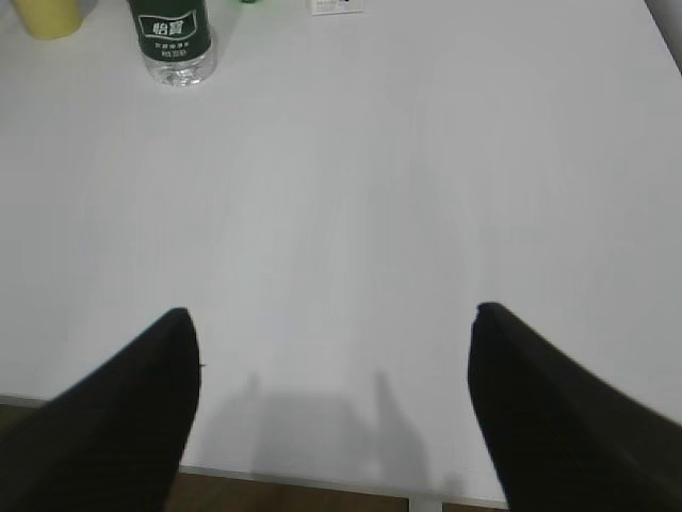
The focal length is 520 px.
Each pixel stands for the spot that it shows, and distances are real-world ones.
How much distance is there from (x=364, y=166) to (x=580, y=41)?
262 mm

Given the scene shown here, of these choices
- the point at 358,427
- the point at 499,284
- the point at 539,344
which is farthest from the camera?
the point at 499,284

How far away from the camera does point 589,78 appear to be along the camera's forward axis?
0.46m

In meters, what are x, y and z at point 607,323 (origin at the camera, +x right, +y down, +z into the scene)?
(0.160, 0.053, 0.320)

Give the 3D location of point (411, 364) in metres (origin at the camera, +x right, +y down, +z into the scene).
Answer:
(0.039, 0.073, 0.298)

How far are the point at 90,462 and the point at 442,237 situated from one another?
29.9 cm

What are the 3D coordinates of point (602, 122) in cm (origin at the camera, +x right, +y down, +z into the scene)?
(20.9, -9.2, 42.5)

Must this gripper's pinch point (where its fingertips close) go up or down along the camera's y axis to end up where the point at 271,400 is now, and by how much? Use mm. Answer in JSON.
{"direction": "down", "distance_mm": 63}

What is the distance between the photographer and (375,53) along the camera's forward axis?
46.6 cm

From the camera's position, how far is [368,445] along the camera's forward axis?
272 mm

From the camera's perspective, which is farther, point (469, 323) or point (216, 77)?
point (216, 77)

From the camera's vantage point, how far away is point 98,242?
0.34m

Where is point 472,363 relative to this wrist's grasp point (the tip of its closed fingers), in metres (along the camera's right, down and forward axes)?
(0.030, 0.003, -0.002)

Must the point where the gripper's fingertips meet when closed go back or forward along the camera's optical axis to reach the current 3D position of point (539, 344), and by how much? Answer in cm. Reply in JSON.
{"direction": "back", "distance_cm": 2.3}

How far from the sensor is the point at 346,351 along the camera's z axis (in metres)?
0.30

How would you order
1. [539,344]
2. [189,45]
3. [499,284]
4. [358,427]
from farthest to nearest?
1. [189,45]
2. [499,284]
3. [358,427]
4. [539,344]

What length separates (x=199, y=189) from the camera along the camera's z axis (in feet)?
1.20

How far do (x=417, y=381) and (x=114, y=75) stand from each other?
13.56 inches

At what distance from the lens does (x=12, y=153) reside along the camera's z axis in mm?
377

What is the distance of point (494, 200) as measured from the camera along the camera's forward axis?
14.65 inches

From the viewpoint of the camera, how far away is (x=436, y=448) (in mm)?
273

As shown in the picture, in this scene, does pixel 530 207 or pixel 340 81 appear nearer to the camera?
pixel 530 207

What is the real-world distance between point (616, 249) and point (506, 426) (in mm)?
295

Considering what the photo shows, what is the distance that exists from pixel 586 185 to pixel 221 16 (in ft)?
1.16

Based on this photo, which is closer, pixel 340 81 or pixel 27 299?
pixel 27 299

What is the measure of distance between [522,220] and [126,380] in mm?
321

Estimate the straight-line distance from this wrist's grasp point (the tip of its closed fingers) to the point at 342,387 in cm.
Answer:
17.7
